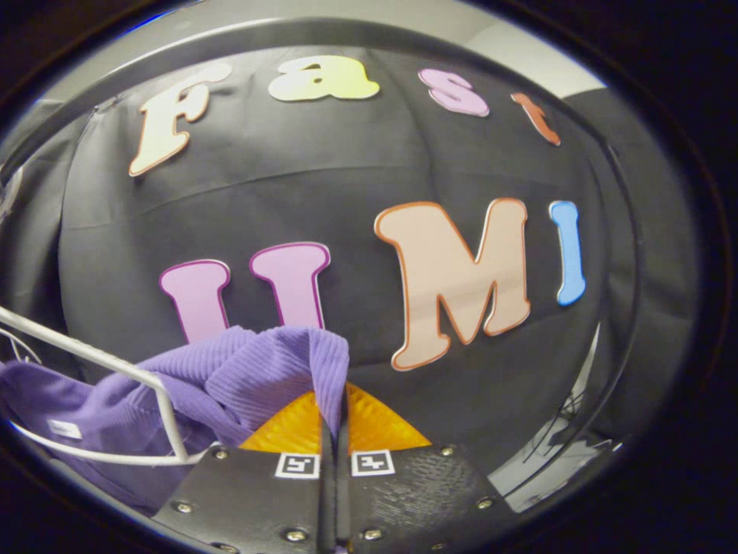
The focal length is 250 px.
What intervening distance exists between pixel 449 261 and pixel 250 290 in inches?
12.80

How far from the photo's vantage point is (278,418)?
8.9cm

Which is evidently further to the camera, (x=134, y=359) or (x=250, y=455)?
(x=134, y=359)

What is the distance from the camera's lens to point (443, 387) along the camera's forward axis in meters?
0.425

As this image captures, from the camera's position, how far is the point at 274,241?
35.6cm

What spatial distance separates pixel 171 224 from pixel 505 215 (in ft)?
2.058

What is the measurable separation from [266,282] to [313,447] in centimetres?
32.7

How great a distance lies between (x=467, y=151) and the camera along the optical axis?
1.392 ft

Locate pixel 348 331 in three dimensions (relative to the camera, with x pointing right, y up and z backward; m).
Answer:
(-0.031, -0.098, -0.383)

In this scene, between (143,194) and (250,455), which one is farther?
(143,194)

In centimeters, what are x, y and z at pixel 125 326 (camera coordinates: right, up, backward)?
(-44.7, -10.4, -27.6)

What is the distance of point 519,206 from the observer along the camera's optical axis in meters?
0.440

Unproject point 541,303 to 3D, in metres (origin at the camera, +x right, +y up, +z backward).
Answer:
(0.415, -0.065, -0.474)

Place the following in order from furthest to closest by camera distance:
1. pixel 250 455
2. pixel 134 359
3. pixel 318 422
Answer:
pixel 134 359, pixel 318 422, pixel 250 455

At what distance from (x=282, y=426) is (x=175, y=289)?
1.235 ft

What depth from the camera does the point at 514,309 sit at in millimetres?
447

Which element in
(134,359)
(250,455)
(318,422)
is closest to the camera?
(250,455)

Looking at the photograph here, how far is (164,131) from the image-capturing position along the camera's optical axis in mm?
282

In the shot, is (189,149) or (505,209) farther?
(505,209)

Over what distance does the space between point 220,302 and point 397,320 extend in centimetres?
29.2

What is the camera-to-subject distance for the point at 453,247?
0.389m

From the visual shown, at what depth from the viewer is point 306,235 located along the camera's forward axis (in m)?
0.363

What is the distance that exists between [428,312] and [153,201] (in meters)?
0.543
